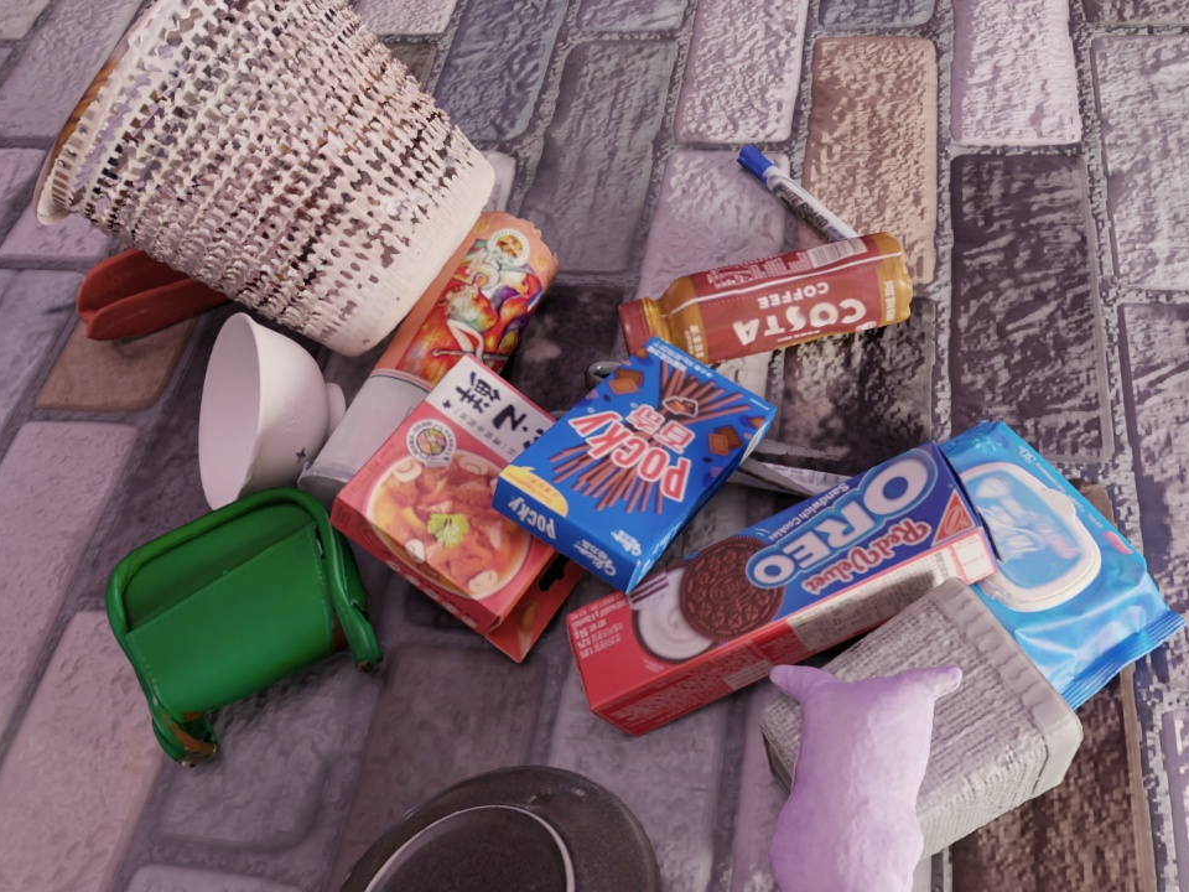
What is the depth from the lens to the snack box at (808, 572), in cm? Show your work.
Opposite edges: (581, 682), (970, 503)
Real span across the line of sight ≈ 21.1 cm
Span in pixels = √((970 − 581)² + (682 − 503)²) = 428 px
Focal length ≈ 1140 px
Distance = focal length × real span / span in pixels = 1140 × 21.1 / 428 = 56.2 cm
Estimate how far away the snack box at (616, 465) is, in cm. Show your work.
Opposite edges: (711, 367), (556, 549)
Real span across the line of sight ≈ 12.7 cm
Span in pixels = √((711 − 556)² + (549 − 367)²) = 239 px
Distance = focal length × real span / span in pixels = 1140 × 12.7 / 239 = 60.6 cm
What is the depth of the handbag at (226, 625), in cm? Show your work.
Opposite edges: (130, 664), (354, 558)
Real span across the line of sight ≈ 13.5 cm
Span in pixels = √((354 − 130)² + (664 − 558)²) = 248 px
Distance = focal length × real span / span in pixels = 1140 × 13.5 / 248 = 62.1 cm
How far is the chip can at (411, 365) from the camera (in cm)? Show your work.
Opposite edges: (535, 226), (329, 508)
Real span across the line of sight ≈ 21.3 cm
Span in pixels = √((535 − 329)² + (508 − 226)²) = 349 px
Distance = focal length × real span / span in pixels = 1140 × 21.3 / 349 = 69.6 cm
